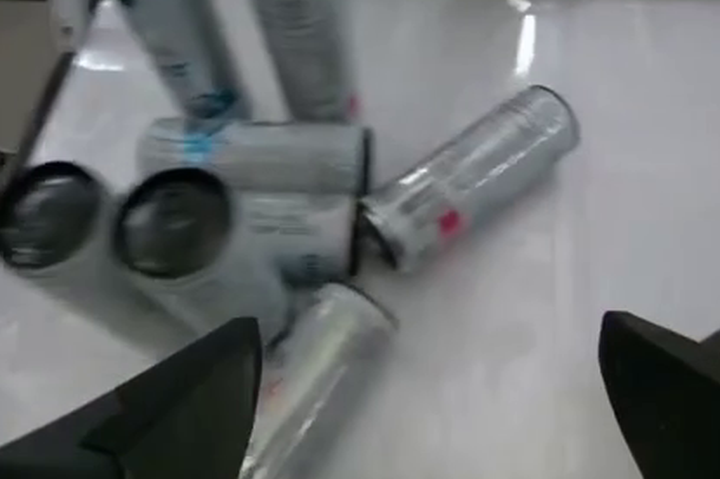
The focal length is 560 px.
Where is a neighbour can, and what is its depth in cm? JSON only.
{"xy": [52, 217], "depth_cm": 24.5}
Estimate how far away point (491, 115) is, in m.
0.381
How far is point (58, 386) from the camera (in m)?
0.375
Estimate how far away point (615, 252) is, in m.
0.390
